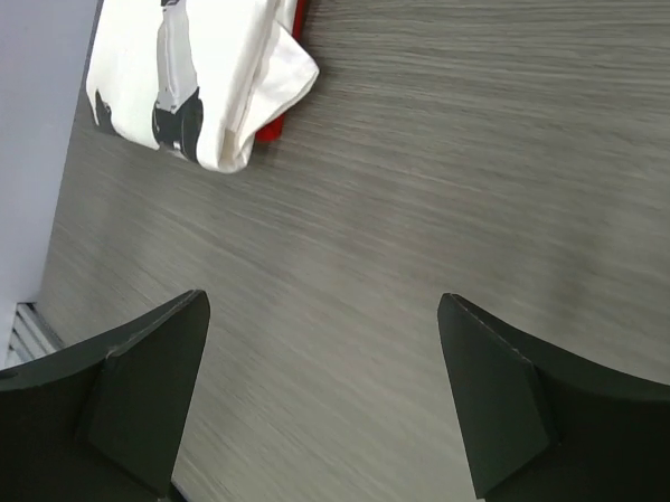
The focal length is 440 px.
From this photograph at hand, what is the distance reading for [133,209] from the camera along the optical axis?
472 millimetres

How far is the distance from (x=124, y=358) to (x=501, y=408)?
83 millimetres

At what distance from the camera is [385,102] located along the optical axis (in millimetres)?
284

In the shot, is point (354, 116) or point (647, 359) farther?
point (354, 116)

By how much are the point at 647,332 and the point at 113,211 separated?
50.6 cm

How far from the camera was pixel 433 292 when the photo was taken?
25.9 cm

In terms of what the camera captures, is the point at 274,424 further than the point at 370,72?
Yes

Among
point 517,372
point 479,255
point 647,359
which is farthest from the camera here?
point 479,255

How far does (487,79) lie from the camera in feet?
0.802

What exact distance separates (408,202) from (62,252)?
0.524 metres

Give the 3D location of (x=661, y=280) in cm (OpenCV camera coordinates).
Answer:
(14.5, 1.3, 19.4)

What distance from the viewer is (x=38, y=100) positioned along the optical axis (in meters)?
0.568

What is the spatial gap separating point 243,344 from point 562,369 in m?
0.302

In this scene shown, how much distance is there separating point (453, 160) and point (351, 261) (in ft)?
0.302

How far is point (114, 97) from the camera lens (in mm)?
384

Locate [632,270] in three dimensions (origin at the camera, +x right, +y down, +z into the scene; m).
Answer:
(0.136, 0.009, 0.200)

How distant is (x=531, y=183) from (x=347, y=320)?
0.142m

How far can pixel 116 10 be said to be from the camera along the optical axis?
1.265 ft

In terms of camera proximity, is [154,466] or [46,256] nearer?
[154,466]

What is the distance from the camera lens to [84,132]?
21.95 inches

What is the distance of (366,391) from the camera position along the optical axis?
0.932 feet

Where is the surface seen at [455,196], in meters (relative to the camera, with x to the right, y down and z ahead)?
(0.069, -0.032, 0.253)

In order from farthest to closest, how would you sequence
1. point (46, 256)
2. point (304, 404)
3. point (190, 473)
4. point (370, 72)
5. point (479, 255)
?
point (46, 256), point (190, 473), point (304, 404), point (370, 72), point (479, 255)
